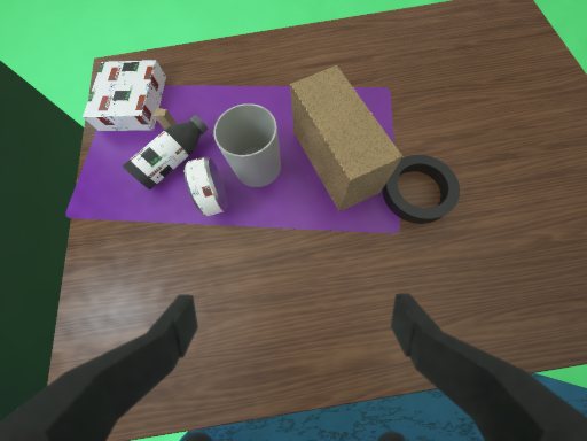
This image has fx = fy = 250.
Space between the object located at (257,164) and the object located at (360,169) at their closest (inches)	1.6
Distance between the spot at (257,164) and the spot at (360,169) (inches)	5.6
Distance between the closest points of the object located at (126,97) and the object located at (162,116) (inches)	1.2
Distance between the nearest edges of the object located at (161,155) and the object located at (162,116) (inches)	0.4
